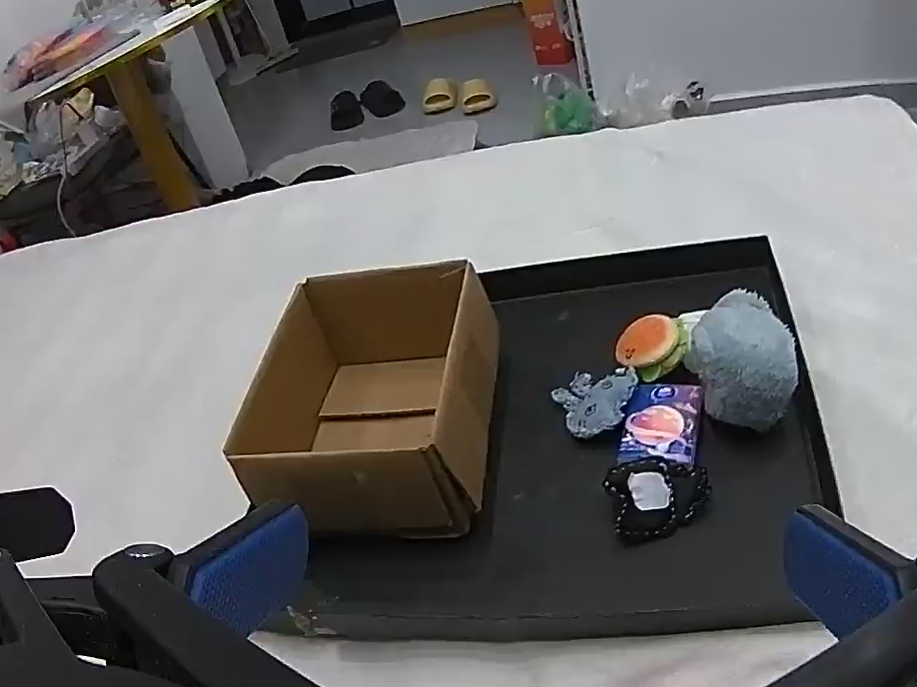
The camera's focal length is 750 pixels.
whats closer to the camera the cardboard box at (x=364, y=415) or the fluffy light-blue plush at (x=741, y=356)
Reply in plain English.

The fluffy light-blue plush is closer.

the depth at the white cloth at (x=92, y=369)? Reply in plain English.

Close to 790 millimeters.

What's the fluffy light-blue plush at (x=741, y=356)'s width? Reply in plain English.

77 millimeters wide.

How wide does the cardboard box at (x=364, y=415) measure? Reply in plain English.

I'd estimate 184 millimeters.

